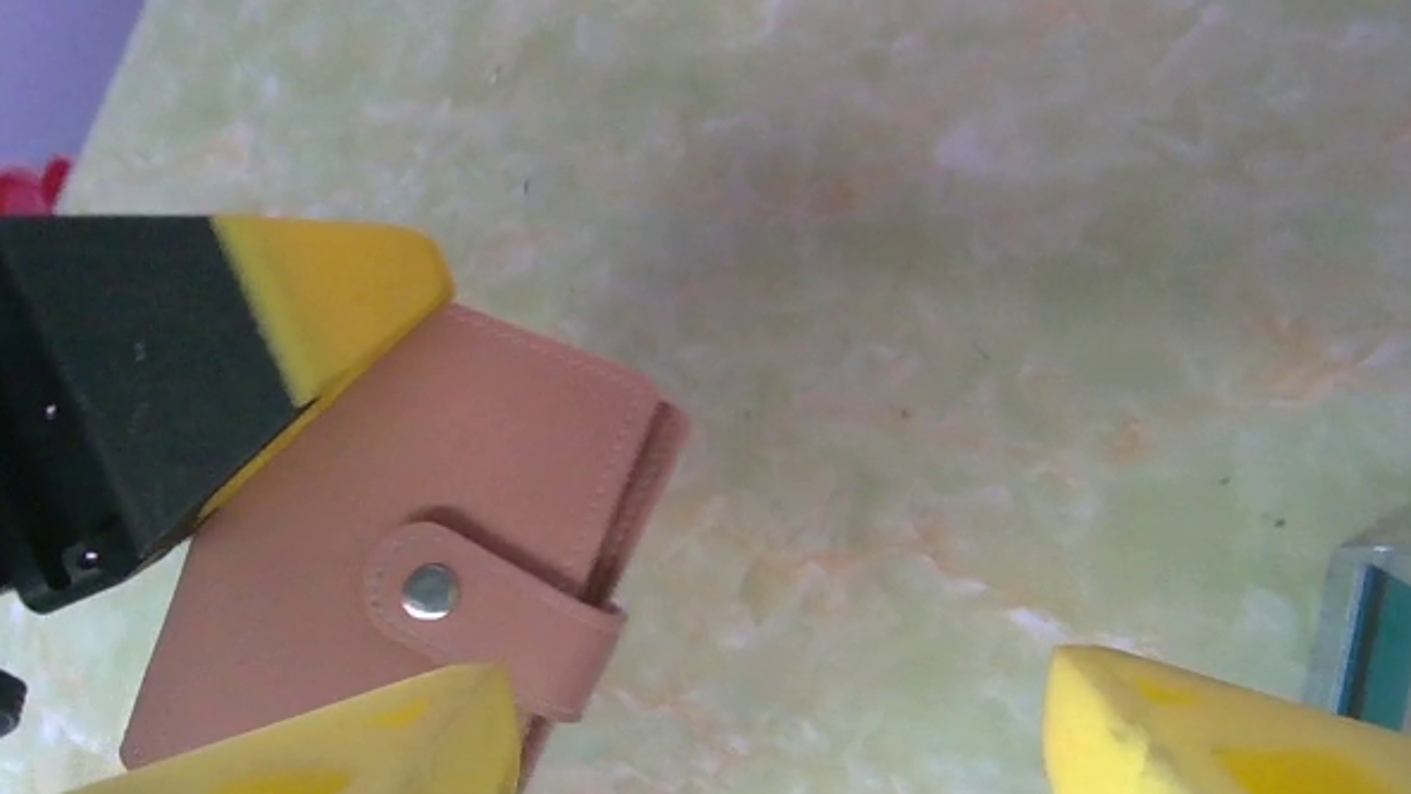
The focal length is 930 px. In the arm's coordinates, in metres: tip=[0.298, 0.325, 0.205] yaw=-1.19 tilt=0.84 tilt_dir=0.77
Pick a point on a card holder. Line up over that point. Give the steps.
Card holder: pixel (396, 549)
Where the gripper would land: (1042, 662)
Offset right in the image ≈ -0.094 m
Offset up in the image ≈ 0.024 m
Image right, in the arm's axes = (cos(yaw), sin(yaw)) = (cos(-1.19), sin(-1.19)) = (0.372, -0.928)
Image up, in the arm's axes = (-sin(yaw), cos(yaw)) = (0.928, 0.372)
Move = offset right × image right + offset up × image up = -0.094 × (0.372, -0.928) + 0.024 × (0.928, 0.372) = (-0.013, 0.096) m
Target = tip + move = (0.298, 0.325) + (-0.013, 0.096) = (0.285, 0.421) m
Distance to move = √((-0.013)² + 0.096²) = 0.097 m
Lined up before the move (within 0.02 m)? 0.097 ≥ 0.02, so no
